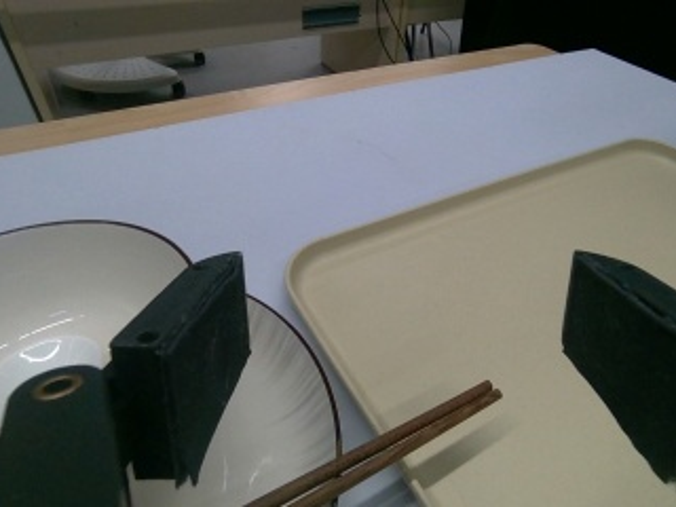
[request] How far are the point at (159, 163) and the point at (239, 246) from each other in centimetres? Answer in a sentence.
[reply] The 3D distance between the point at (159, 163) and the point at (239, 246) comes to 12.4 centimeters.
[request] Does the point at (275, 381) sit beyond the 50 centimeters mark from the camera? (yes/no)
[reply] no
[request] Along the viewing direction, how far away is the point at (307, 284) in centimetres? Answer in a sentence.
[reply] The distance from the camera to the point at (307, 284) comes out to 27.1 centimeters.
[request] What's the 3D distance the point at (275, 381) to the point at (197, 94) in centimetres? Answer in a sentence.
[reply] Between the point at (275, 381) and the point at (197, 94), the distance is 177.4 centimeters.
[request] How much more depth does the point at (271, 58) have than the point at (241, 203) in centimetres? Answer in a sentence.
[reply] In this image, the point at (271, 58) is behind the point at (241, 203) by roughly 176.3 centimeters.
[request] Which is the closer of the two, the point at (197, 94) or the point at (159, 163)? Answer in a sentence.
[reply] Of the point at (197, 94) and the point at (159, 163), the lower depth value goes to the point at (159, 163).
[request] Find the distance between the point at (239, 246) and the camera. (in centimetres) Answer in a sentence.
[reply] Relative to the camera, the point at (239, 246) sits at a depth of 29.6 centimeters.
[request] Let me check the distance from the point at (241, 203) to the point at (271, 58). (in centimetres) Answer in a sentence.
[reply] Measured in 3D, the distance from the point at (241, 203) to the point at (271, 58) is 197.2 centimeters.
